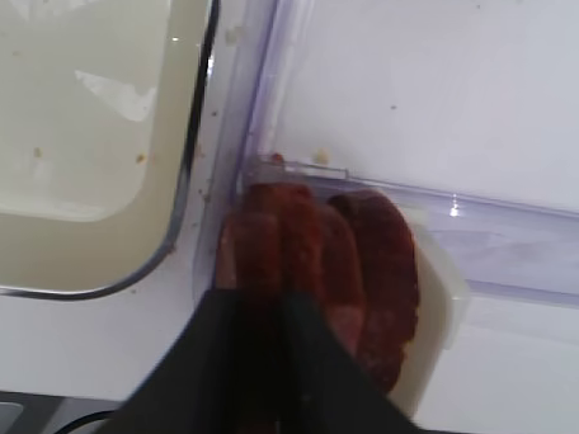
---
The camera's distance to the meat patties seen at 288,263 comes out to 127mm.
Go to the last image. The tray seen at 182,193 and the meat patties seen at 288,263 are 45mm apart.
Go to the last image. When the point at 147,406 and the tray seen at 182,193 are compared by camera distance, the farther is the tray seen at 182,193.
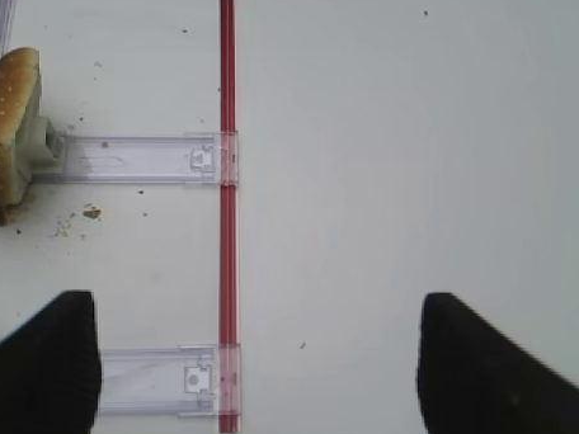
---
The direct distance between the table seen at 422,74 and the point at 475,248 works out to 133mm.
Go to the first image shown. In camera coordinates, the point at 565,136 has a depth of 195mm.
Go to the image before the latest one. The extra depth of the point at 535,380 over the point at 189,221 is 55mm.
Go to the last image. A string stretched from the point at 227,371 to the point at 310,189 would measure 127mm.
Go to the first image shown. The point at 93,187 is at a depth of 179mm.
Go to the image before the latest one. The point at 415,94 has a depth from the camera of 181mm.
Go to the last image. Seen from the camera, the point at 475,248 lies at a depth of 410mm.
